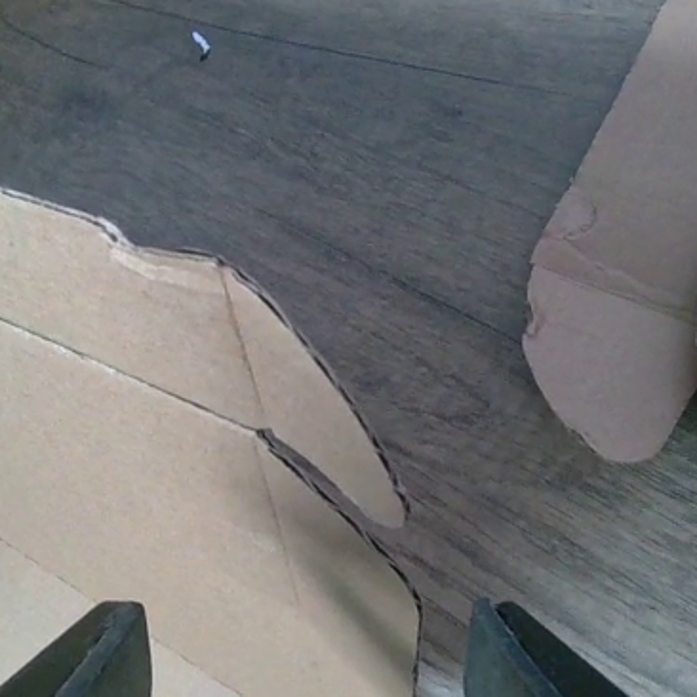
The gripper must shift which way to line up with the paper box at [101, 397], left or right? Answer in a sentence.
With respect to the fingers, the paper box at [101, 397] is located on the left.

Seen from my wrist camera, is the paper box at [101, 397] above or below my line, and how far? Answer in a sentence.
In the gripper's frame, the paper box at [101, 397] sits relative to its pointing line, up or down, at 0.017 m up.

fingertips to the paper box at [101, 397], forward component along the gripper's axis only? Answer in a sentence.
Along where the gripper points, the separation between its tips and the paper box at [101, 397] is 0.037 m.

